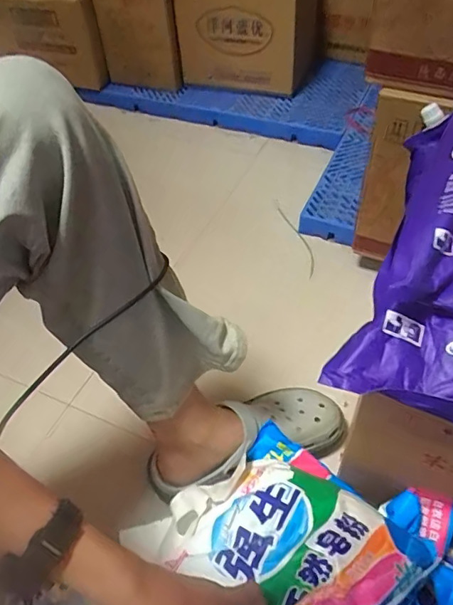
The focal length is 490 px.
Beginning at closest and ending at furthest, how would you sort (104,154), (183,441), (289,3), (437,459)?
(104,154)
(437,459)
(183,441)
(289,3)

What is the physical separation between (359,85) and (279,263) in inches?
19.89

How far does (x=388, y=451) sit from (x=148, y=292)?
12.79 inches

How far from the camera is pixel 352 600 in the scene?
48.2 cm

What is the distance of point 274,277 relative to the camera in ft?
4.07

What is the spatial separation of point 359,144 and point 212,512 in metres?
0.90

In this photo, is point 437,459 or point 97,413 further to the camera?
point 97,413

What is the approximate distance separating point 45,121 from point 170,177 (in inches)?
40.41

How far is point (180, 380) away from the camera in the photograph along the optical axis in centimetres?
58.9

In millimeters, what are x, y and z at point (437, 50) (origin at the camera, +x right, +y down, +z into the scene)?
(291, -347, 668)

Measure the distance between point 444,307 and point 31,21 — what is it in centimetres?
139.9

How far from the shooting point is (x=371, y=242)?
2.977ft

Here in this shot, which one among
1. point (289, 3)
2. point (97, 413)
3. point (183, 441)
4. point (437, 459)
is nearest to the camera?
point (437, 459)

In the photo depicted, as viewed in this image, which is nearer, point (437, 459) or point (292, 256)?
point (437, 459)

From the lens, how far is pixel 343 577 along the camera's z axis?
47.3cm

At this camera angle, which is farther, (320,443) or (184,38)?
(184,38)

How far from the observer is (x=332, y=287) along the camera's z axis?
1107mm

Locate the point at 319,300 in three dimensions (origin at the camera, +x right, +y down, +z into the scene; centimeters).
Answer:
(21.8, -0.6, 115.4)

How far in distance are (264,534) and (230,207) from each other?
3.031ft

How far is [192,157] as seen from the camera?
1.33 m

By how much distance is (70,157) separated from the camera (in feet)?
1.24

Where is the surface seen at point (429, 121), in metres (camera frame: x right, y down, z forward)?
(0.287, -0.255, 0.687)

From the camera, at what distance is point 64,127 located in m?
0.37
